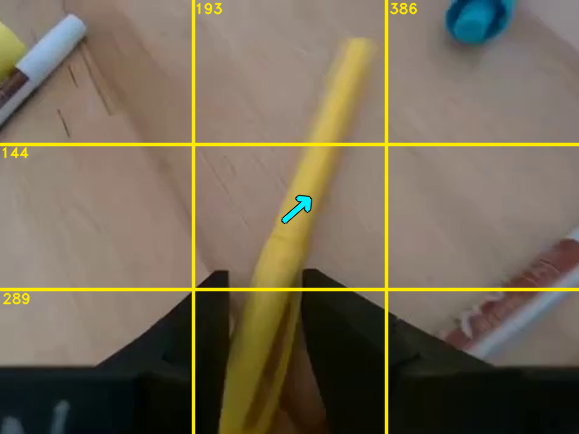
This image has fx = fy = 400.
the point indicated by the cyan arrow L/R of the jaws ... Right
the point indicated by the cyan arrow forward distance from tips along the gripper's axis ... 1 cm
